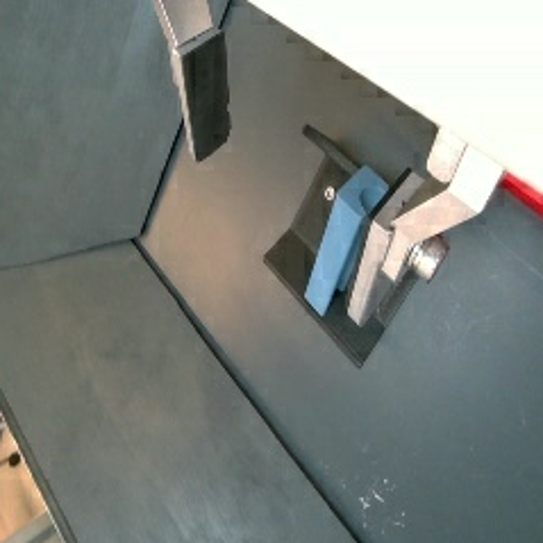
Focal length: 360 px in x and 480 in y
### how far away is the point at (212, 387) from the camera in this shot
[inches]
about 16.0 in

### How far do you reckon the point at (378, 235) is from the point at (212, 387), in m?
about 0.338 m

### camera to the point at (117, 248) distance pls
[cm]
about 47.3 cm

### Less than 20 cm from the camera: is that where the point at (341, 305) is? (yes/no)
no

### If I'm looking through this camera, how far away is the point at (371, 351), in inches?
about 12.6 in

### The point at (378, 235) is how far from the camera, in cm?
about 10.0 cm

